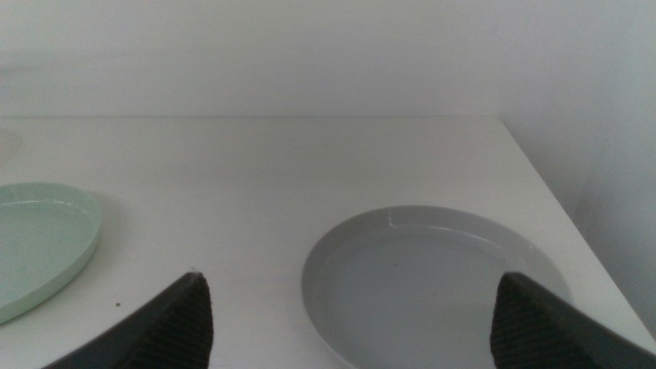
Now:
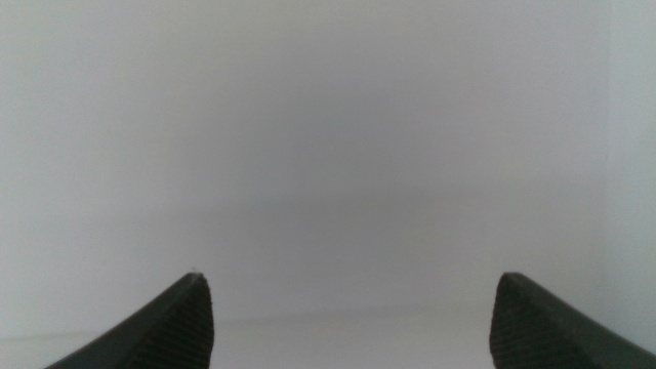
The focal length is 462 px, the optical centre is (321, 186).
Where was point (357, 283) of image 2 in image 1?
[349, 79]
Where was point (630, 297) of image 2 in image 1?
[634, 108]
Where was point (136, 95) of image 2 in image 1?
out of view
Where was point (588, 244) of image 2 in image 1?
[603, 51]
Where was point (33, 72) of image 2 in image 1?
out of view
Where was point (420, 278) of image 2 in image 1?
[417, 77]
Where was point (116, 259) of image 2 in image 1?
[82, 34]
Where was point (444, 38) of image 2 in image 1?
out of view
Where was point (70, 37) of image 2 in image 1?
out of view
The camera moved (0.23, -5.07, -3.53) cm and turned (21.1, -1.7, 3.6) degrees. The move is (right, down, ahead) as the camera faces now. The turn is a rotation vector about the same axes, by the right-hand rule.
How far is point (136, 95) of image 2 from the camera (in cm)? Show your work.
In image 1: out of view, so can't triangulate
Depth by eye ≈ 60.2 cm
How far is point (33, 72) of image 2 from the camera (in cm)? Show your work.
In image 1: out of view, so can't triangulate
Depth by eye ≈ 60.0 cm
